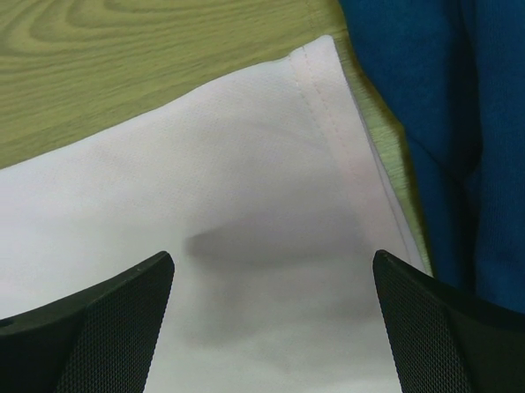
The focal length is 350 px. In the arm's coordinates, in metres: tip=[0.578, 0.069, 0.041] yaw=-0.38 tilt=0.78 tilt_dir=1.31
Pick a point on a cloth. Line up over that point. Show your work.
Cloth: at (253, 178)
Going straight down, the gripper lands at: (276, 251)
Offset right in the image ≈ -0.010 m
Offset up in the image ≈ 0.035 m
Image right, in the arm's axes = (cos(yaw), sin(yaw)) = (cos(-0.38), sin(-0.38)) = (0.929, -0.371)
Image up, in the arm's axes = (-sin(yaw), cos(yaw)) = (0.371, 0.929)
Move = offset right * image right + offset up * image up = -0.010 * (0.929, -0.371) + 0.035 * (0.371, 0.929) = (0.004, 0.036) m
Goal = tip + move = (0.578, 0.069) + (0.004, 0.036) = (0.582, 0.105) m
Length of the move = sqrt(0.004^2 + 0.036^2) = 0.036 m
Lined up before the move (within 0.02 m)? 0.036 >= 0.02, so no
